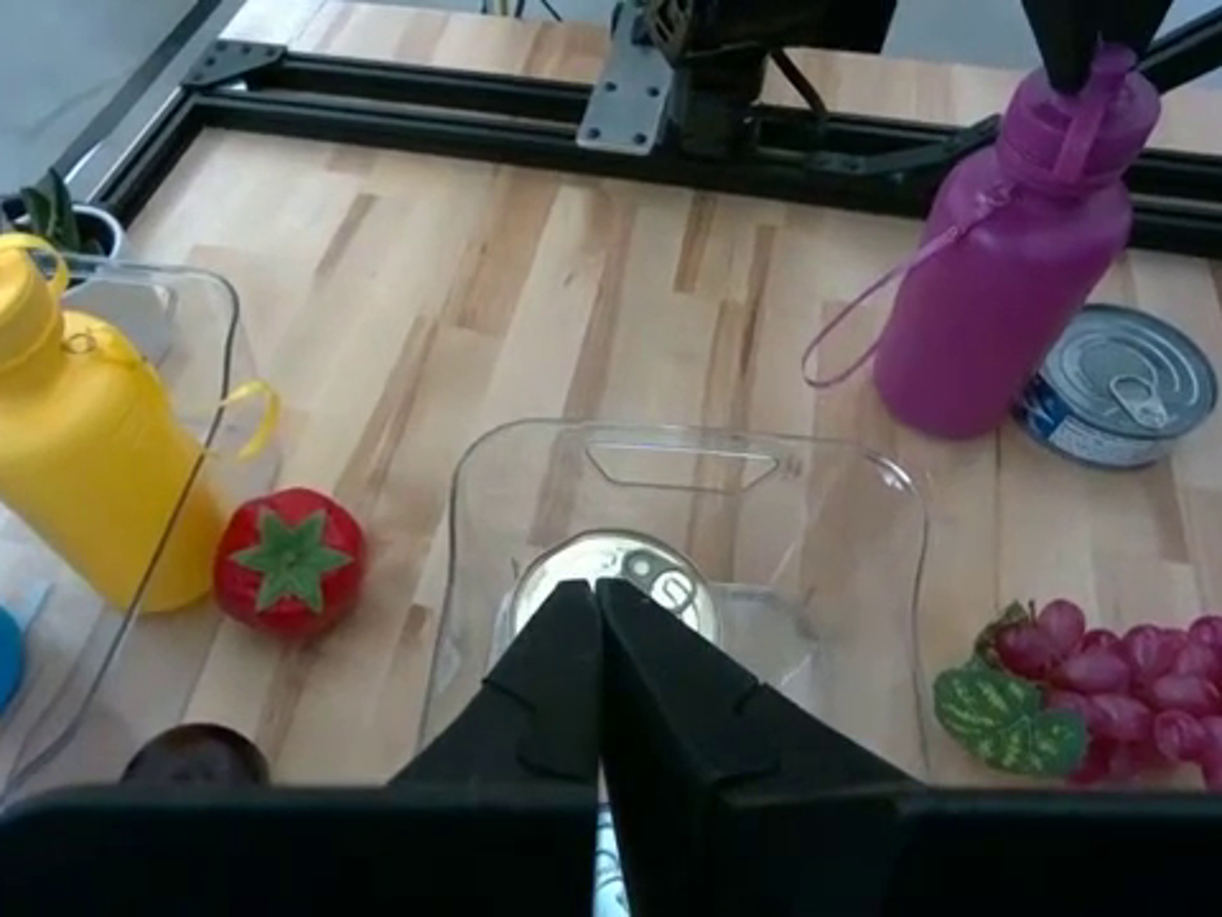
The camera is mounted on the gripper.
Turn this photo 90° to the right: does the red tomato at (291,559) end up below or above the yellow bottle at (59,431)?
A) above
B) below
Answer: B)
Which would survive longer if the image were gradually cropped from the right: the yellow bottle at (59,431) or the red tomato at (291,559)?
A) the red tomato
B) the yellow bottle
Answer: B)
